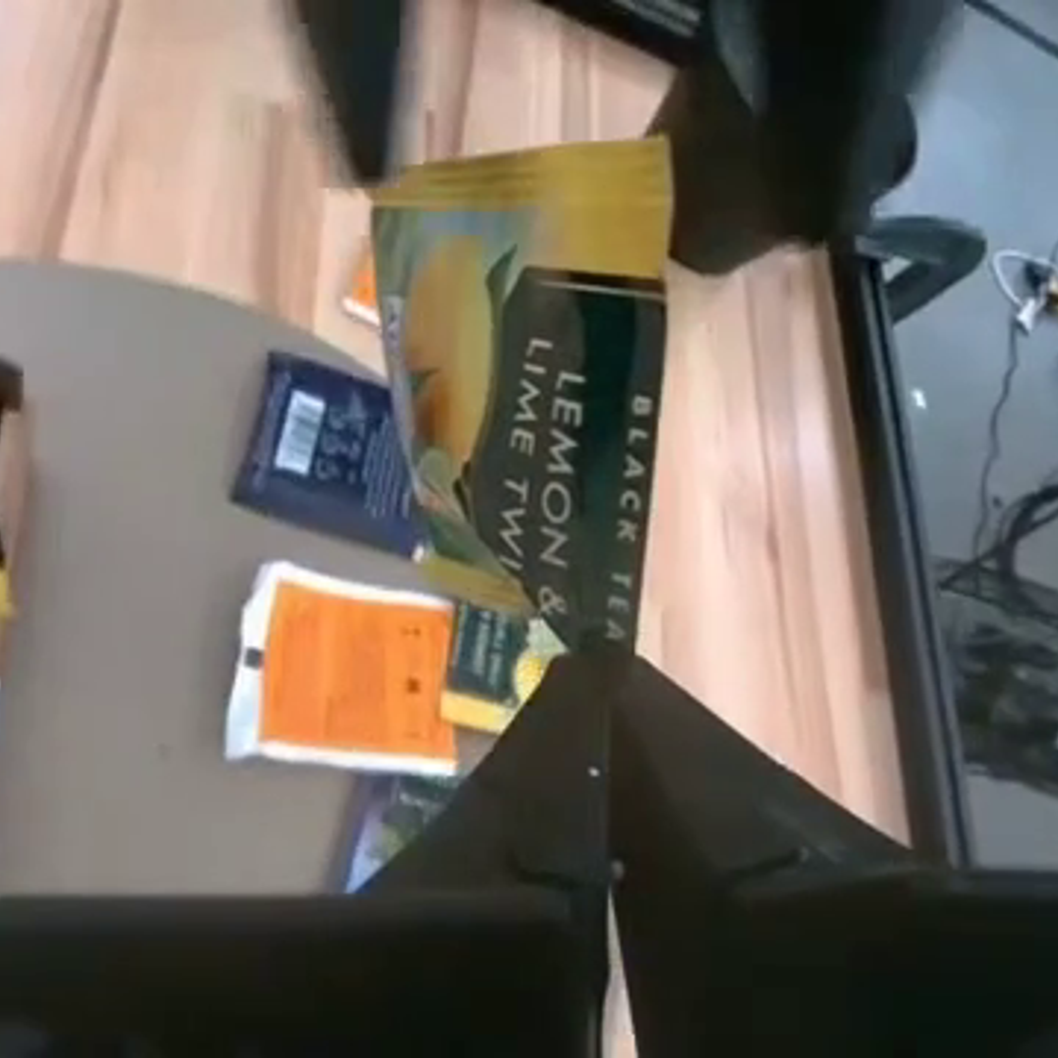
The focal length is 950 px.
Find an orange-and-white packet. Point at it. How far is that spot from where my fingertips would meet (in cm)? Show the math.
Where the fingertips would meet: at (600, 697), depth: about 10.9 cm
Orange-and-white packet: at (336, 689), depth: about 32.4 cm
Forward = object depth - fingertip depth = 32.4 - 10.9 = 21.5 cm
Right of the fingertips: about -6.9 cm
Down from the fingertips: about 3.4 cm
Distance = sqrt(forward^2 + right^2 + down^2) = sqrt(21.5^2 + (-6.9)^2 + 3.4^2) = 22.8 cm
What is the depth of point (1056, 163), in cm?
262.5
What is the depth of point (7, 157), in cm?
34.0
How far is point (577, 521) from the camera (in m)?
0.11
